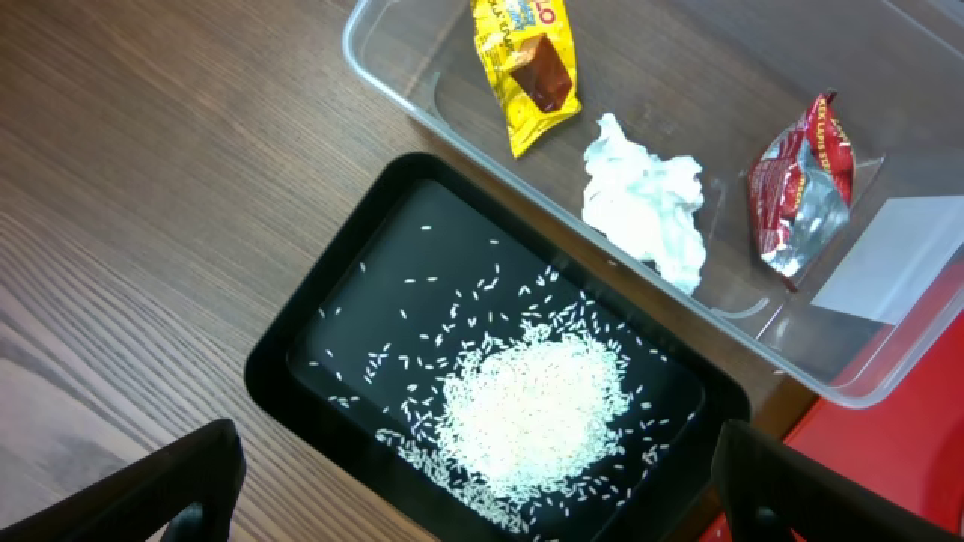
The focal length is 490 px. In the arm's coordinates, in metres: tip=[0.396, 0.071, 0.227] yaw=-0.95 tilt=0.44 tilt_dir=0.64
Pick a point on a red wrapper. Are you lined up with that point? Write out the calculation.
Red wrapper: pixel (802, 172)
Spot straight below the gripper: (484, 316)
Offset right in the image ~ 0.181 m
Offset up in the image ~ 0.090 m
Image right, in the arm's axes = (cos(yaw), sin(yaw)) = (cos(-0.95), sin(-0.95)) = (0.582, -0.813)
Image up, in the arm's axes = (-sin(yaw), cos(yaw)) = (0.813, 0.582)
Move = offset right * image right + offset up * image up = 0.181 * (0.582, -0.813) + 0.090 * (0.813, 0.582) = (0.179, -0.095) m
Goal = tip + move = (0.396, 0.071) + (0.179, -0.095) = (0.575, -0.024) m
Distance to move = sqrt(0.179**2 + (-0.095)**2) = 0.203 m
Lined up (within 0.02 m)? 0.203 >= 0.02, so no
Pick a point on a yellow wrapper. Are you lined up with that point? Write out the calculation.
Yellow wrapper: pixel (514, 21)
Spot straight below the gripper: (484, 316)
Offset right in the image ~ 0.015 m
Offset up in the image ~ 0.170 m
Image right, in the arm's axes = (cos(yaw), sin(yaw)) = (cos(-0.95), sin(-0.95)) = (0.582, -0.813)
Image up, in the arm's axes = (-sin(yaw), cos(yaw)) = (0.813, 0.582)
Move = offset right * image right + offset up * image up = 0.015 * (0.582, -0.813) + 0.170 * (0.813, 0.582) = (0.147, 0.087) m
Goal = tip + move = (0.396, 0.071) + (0.147, 0.087) = (0.543, 0.158) m
Distance to move = sqrt(0.147**2 + 0.087**2) = 0.171 m
Lined up (within 0.02 m)? 0.171 >= 0.02, so no
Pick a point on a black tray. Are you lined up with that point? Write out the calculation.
Black tray: pixel (430, 231)
Spot straight below the gripper: (484, 316)
Offset right in the image ~ -0.038 m
Offset up in the image ~ 0.057 m
Image right, in the arm's axes = (cos(yaw), sin(yaw)) = (cos(-0.95), sin(-0.95)) = (0.582, -0.813)
Image up, in the arm's axes = (-sin(yaw), cos(yaw)) = (0.813, 0.582)
Move = offset right * image right + offset up * image up = -0.038 * (0.582, -0.813) + 0.057 * (0.813, 0.582) = (0.024, 0.064) m
Goal = tip + move = (0.396, 0.071) + (0.024, 0.064) = (0.420, 0.135) m
Distance to move = sqrt(0.024**2 + 0.064**2) = 0.068 m
Lined up (within 0.02 m)? 0.068 >= 0.02, so no
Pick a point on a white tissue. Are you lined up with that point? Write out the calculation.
White tissue: pixel (643, 190)
Spot straight below the gripper: (484, 316)
Offset right in the image ~ 0.096 m
Offset up in the image ~ 0.080 m
Image right, in the arm's axes = (cos(yaw), sin(yaw)) = (cos(-0.95), sin(-0.95)) = (0.582, -0.813)
Image up, in the arm's axes = (-sin(yaw), cos(yaw)) = (0.813, 0.582)
Move = offset right * image right + offset up * image up = 0.096 * (0.582, -0.813) + 0.080 * (0.813, 0.582) = (0.121, -0.031) m
Goal = tip + move = (0.396, 0.071) + (0.121, -0.031) = (0.517, 0.040) m
Distance to move = sqrt(0.121**2 + (-0.031)**2) = 0.125 m
Lined up (within 0.02 m)? 0.125 >= 0.02, so no
